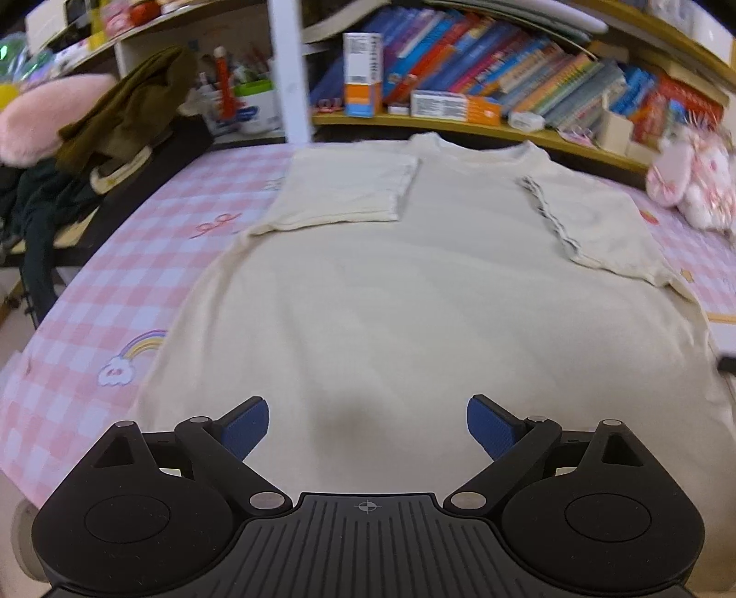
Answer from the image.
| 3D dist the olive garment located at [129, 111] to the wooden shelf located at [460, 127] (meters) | 0.508 |
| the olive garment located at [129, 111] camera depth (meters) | 0.338 |
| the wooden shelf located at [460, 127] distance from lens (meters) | 0.469 |
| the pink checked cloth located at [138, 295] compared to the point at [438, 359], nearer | point at [438, 359] |
